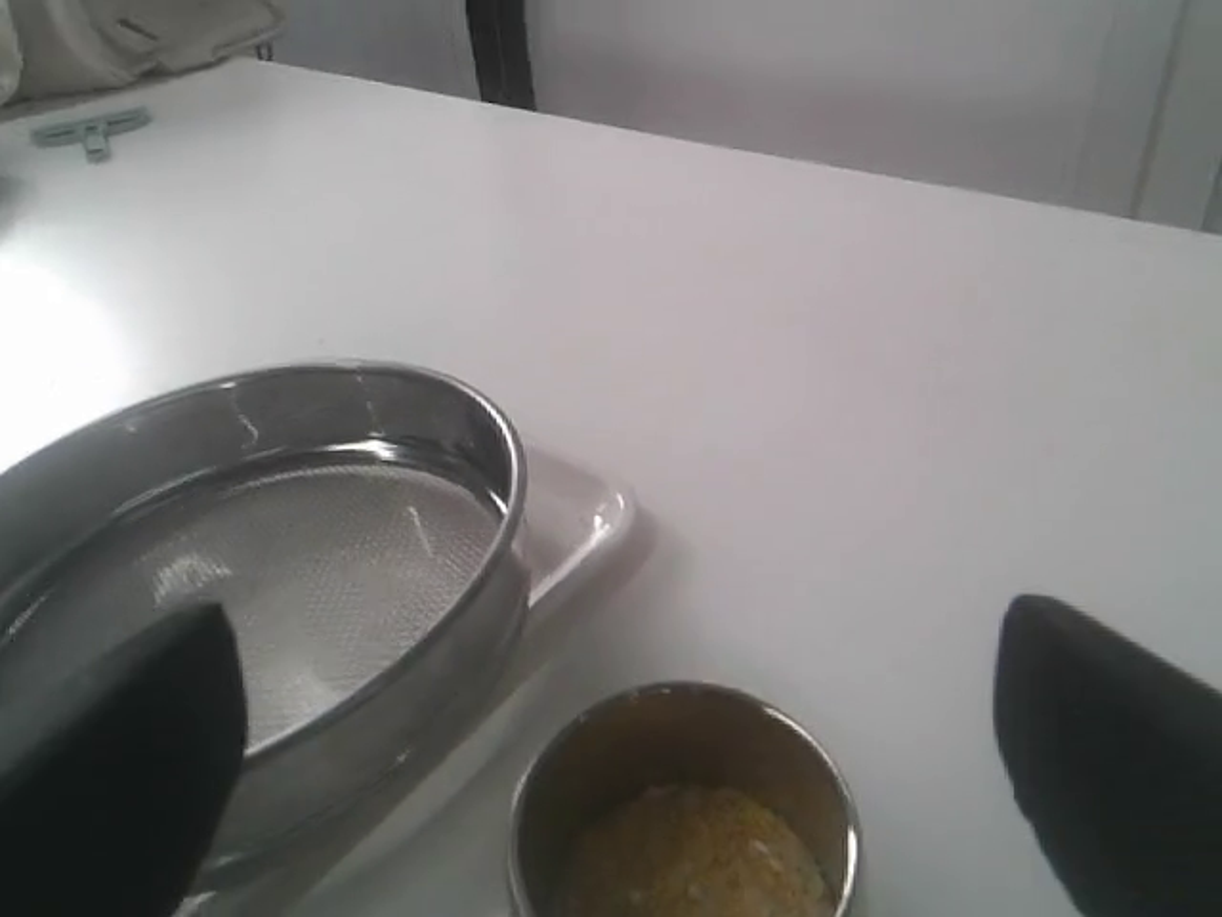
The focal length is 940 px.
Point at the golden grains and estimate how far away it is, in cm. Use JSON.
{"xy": [697, 851], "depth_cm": 21.9}
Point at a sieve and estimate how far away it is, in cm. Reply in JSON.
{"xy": [480, 574], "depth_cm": 27.0}
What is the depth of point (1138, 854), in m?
0.071
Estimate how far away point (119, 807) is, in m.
0.077
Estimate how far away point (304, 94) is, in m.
0.911
